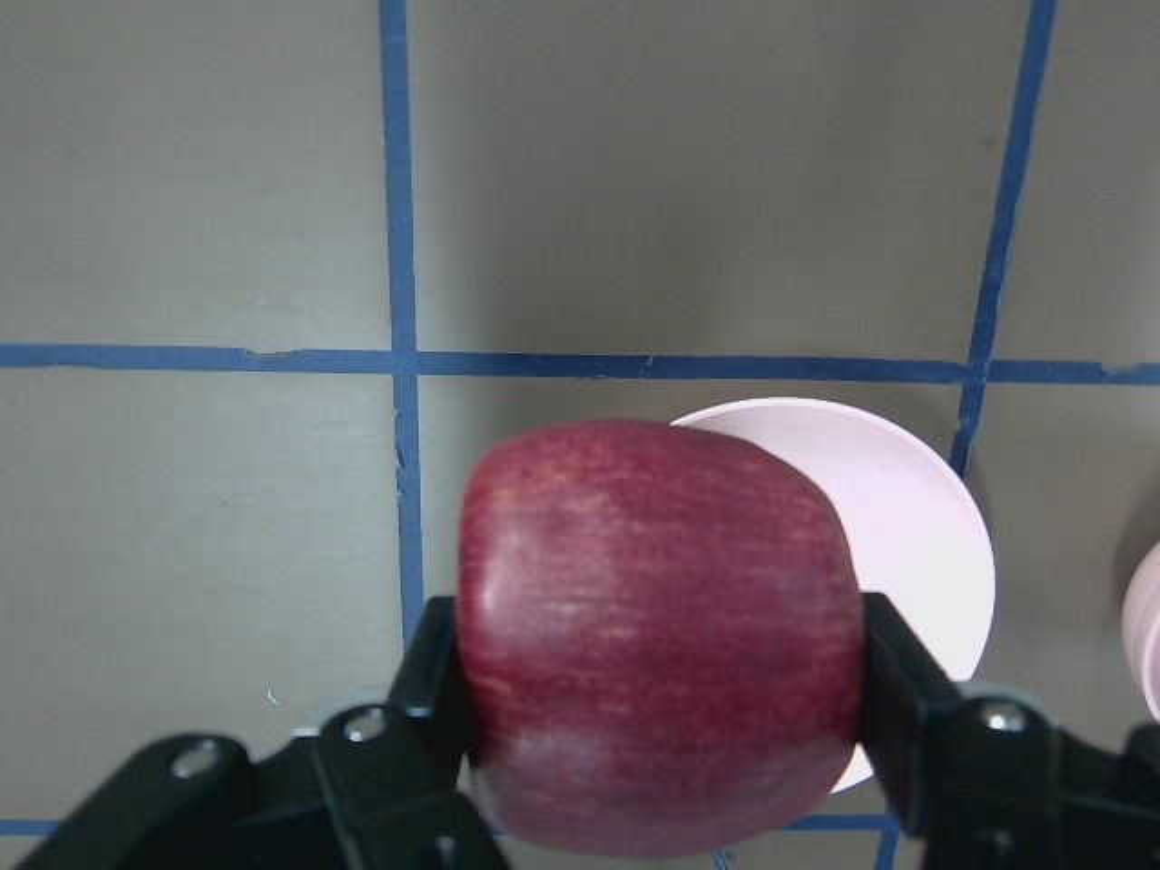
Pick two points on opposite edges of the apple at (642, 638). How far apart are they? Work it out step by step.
True span ≈ 6.4 cm
Edges: (459, 638), (863, 638)
Span in pixels = 863 − 459 = 404 px
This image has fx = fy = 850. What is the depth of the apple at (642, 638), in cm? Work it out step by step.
Depth = focal length × true span ÷ span in pixels = 850 × 6.4 ÷ 404 = 13.5 cm
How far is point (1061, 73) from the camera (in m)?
0.326
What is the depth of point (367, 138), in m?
0.323
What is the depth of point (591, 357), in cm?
35.3
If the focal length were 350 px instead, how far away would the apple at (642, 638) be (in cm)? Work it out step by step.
Depth = focal length × true span ÷ span in pixels = 350 × 6.4 ÷ 404 = 5.5 cm
